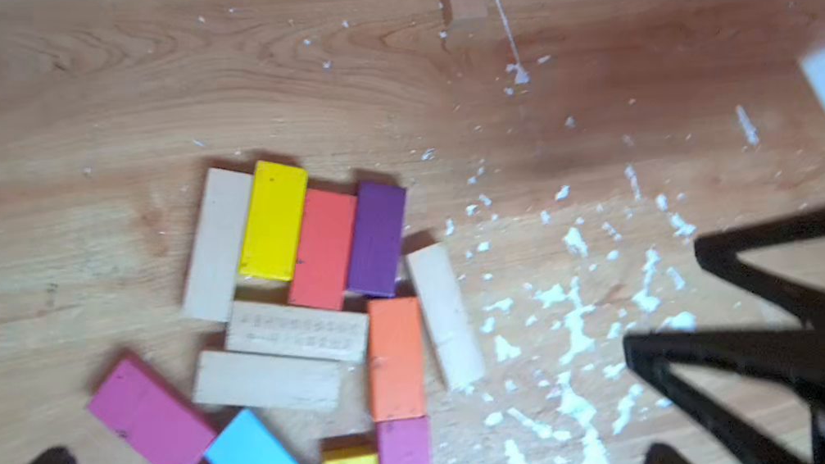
1. If someone named the wrong side of the yellow block located at column 269, row 255 for the plain block located at column 138, row 406 from the camera's view, which side would a correction say: right or left? Format: JSON
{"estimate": "left"}
2. From the camera's perspective, is 'to the left of the orange block located at column 394, row 313' a wrong description of where the yellow block located at column 269, row 255 is? Format: JSON
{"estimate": "no"}
3. In a swap of the orange block located at column 394, row 313 and the plain block located at column 138, row 406, is the plain block located at column 138, row 406's trip across the image toward the left or right? Format: JSON
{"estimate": "right"}
4. Cropping in from just one edge, from which edge, top or bottom, would the plain block located at column 138, row 406 survive longer than the yellow block located at column 269, row 255? Format: JSON
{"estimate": "top"}
